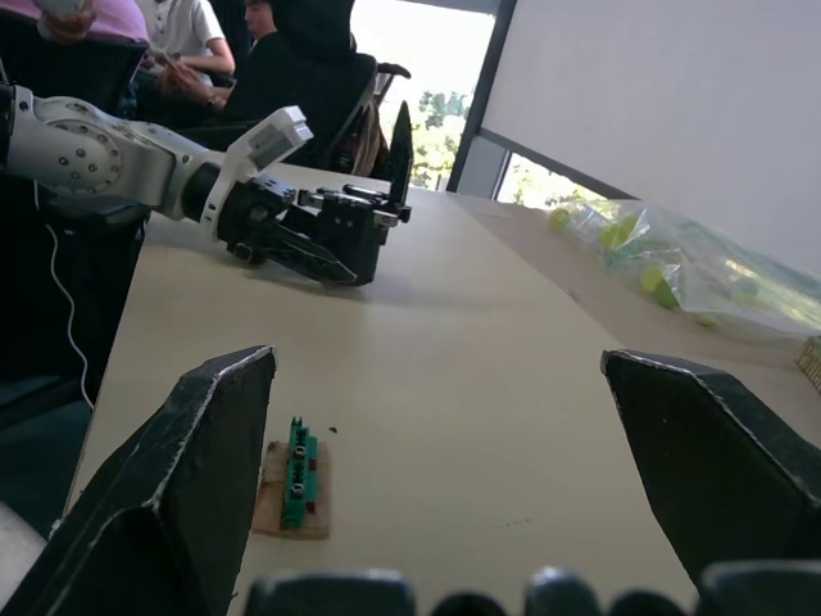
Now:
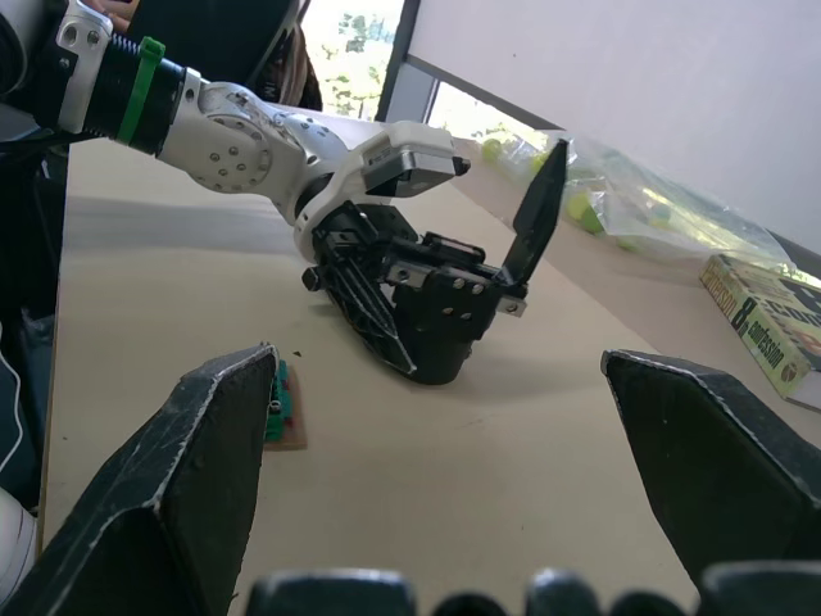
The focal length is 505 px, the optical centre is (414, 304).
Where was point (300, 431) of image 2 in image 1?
[324, 518]
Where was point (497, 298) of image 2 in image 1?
moved
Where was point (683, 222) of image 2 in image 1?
[773, 298]
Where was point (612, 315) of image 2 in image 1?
hidden
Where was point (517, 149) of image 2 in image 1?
[586, 219]
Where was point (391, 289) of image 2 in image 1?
moved
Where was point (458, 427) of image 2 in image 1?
[499, 525]
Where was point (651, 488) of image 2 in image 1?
on the gripper
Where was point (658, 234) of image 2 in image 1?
[744, 311]
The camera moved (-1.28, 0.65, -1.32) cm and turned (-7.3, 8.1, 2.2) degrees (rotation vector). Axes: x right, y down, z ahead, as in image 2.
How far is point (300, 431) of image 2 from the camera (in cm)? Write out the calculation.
Same point in image 1: (324, 518)
Lens distortion: small
With the camera's turn undone = (324, 518) rotated by (7.3, -8.1, -2.2) degrees = (261, 456)
Parallax in x = 261 - 300 = -39 px
Pixels from centre = 261 - 414 = -153 px
Depth = (focal length · move right - pixels from centre · move ahead) / parallax = (505 · (-1.28) - (-153) · (-1.32)) / (-39) = (-646.4 - 201.96) / (-39) = -848.36 / (-39) = 21.8 cm
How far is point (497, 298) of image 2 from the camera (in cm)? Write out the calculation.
Same point in image 1: it moved, so can't triangulate
Estimated depth ≈ 25.2 cm
